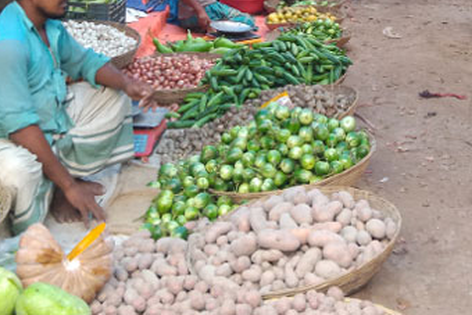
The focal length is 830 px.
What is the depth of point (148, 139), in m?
4.723
